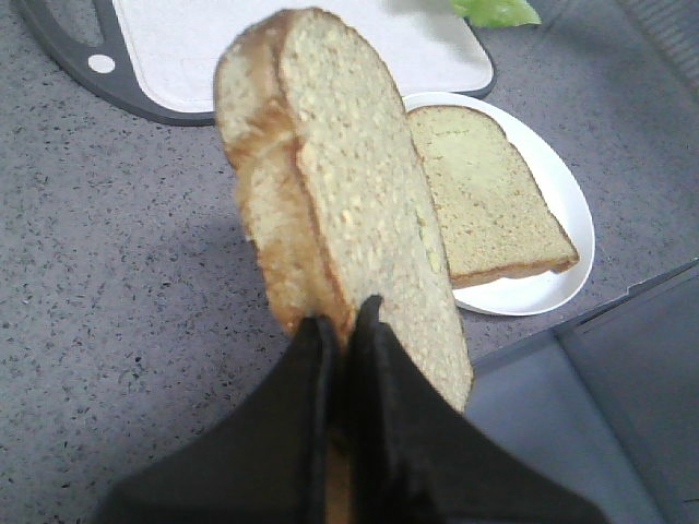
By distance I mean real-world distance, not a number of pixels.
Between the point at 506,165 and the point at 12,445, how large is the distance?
1.113ft

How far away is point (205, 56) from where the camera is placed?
0.373m

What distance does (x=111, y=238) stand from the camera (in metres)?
0.291

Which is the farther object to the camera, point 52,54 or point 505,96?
point 505,96

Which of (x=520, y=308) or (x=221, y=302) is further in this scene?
(x=520, y=308)

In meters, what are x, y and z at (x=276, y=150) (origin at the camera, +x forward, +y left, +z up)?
(0.119, 0.016, 0.019)

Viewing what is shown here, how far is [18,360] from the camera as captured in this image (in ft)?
0.810

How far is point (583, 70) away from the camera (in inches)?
21.52

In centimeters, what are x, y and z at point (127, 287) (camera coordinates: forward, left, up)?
(28.0, 11.6, -2.6)

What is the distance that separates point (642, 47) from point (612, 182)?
0.247 meters

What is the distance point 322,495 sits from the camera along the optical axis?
0.212ft

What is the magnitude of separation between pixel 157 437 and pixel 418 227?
162 mm

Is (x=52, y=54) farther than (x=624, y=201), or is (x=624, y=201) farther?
(x=624, y=201)

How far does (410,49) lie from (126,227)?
0.281 metres

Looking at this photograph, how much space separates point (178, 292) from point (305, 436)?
233 mm

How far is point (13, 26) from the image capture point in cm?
33.7

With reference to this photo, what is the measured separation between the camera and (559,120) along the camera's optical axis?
1.602ft

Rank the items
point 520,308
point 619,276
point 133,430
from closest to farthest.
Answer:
point 133,430 → point 520,308 → point 619,276

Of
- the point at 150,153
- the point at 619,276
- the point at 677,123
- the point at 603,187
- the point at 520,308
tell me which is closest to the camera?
the point at 150,153

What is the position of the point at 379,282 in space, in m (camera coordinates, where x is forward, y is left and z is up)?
(0.142, -0.008, -0.012)

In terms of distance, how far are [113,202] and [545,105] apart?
0.379m

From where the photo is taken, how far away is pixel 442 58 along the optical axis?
465 millimetres

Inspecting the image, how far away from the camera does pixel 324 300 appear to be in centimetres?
11.9
